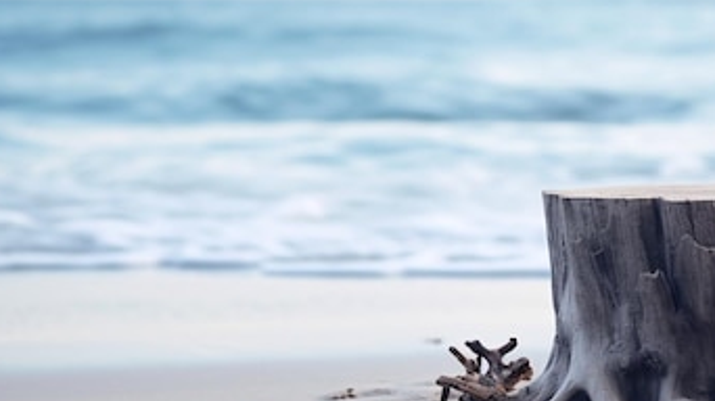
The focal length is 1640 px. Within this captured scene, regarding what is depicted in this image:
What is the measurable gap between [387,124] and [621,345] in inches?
621

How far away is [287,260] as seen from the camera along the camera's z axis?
388 inches

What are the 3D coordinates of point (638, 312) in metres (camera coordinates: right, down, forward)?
(0.83, 0.33, 4.80)

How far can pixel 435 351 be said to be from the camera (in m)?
7.08

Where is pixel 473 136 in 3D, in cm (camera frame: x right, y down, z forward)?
(134, -74, 1894)

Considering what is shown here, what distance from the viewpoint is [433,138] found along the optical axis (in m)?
18.4

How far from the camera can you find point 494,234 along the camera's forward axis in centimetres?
1074

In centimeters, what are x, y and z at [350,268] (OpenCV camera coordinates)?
(-4, 39, 948)

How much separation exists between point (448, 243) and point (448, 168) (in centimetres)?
515

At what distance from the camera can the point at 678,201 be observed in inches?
186

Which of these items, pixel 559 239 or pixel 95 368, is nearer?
pixel 559 239

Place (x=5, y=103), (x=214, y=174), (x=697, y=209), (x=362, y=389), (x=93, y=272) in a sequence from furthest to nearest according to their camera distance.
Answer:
1. (x=5, y=103)
2. (x=214, y=174)
3. (x=93, y=272)
4. (x=362, y=389)
5. (x=697, y=209)

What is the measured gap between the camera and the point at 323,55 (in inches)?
1183

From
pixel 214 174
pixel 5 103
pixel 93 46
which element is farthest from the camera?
pixel 93 46

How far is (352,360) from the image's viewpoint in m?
6.92

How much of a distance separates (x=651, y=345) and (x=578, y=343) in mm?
256

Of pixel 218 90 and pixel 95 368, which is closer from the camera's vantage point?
pixel 95 368

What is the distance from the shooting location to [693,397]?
4812 millimetres

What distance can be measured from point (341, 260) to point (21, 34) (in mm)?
25621

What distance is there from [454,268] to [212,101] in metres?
14.3

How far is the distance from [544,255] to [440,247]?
0.75 meters

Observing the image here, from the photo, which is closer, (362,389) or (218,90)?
(362,389)

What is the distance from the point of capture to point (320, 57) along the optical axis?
2962 centimetres
